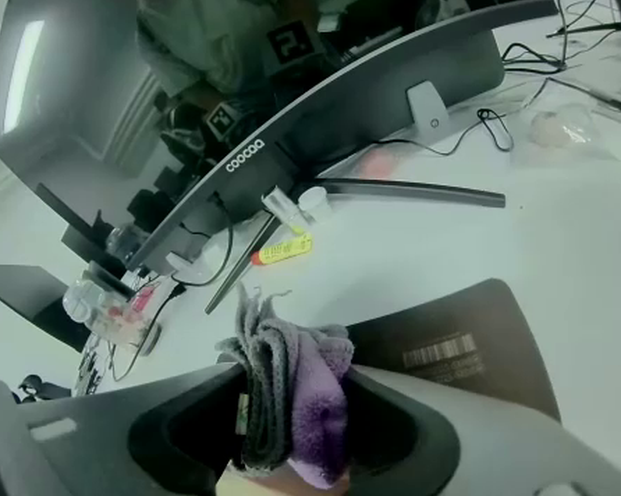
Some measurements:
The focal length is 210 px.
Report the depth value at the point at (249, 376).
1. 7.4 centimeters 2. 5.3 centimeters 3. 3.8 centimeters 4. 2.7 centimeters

1

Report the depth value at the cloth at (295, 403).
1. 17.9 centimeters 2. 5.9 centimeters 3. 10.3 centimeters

2

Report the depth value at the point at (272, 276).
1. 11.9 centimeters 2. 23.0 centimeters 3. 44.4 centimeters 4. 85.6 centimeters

2

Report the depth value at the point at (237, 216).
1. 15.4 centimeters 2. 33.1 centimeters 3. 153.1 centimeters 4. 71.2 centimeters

2

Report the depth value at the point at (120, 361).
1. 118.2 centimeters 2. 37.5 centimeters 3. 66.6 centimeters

2

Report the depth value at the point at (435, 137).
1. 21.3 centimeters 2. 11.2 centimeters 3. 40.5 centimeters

1

